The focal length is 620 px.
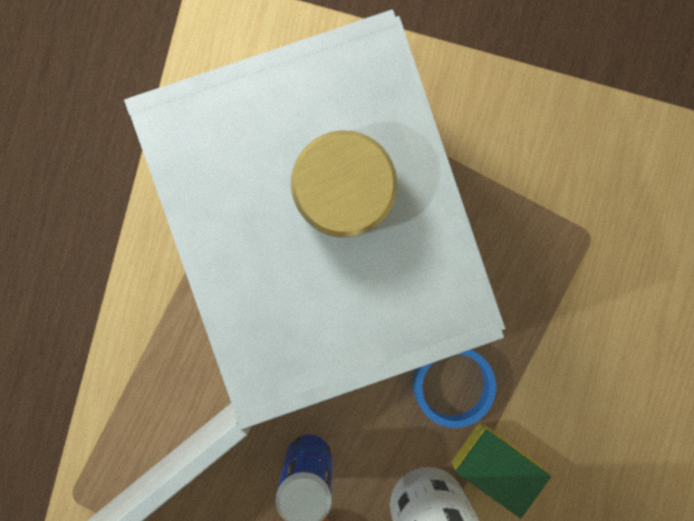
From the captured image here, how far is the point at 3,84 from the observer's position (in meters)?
1.432

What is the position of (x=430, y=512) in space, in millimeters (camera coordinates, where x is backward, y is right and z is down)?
(-607, 81, 246)

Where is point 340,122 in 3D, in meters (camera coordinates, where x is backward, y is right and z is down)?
(-0.527, -0.005, -0.117)

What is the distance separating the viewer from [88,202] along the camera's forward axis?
4.722ft

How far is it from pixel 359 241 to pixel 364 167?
67 mm

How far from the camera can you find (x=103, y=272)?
1.442 m

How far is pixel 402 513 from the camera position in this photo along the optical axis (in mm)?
651

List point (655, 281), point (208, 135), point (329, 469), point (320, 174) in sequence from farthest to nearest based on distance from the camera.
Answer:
1. point (655, 281)
2. point (329, 469)
3. point (208, 135)
4. point (320, 174)

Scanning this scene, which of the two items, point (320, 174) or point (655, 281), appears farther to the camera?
point (655, 281)

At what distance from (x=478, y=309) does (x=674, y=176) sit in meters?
0.366

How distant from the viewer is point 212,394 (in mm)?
721

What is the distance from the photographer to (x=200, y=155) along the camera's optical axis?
1.723ft

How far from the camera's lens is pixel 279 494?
591 mm

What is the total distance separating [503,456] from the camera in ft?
2.281

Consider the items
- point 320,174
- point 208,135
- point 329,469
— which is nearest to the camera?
point 320,174

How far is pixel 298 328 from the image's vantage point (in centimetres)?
52.9

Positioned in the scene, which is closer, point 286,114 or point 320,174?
point 320,174

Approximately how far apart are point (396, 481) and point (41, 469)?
1071 millimetres

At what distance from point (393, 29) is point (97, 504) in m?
0.609

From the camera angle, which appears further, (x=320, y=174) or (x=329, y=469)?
(x=329, y=469)

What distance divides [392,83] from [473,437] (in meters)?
0.412

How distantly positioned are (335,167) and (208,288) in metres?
0.149

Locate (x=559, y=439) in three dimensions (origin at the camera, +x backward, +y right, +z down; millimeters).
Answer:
(-732, 250, 210)
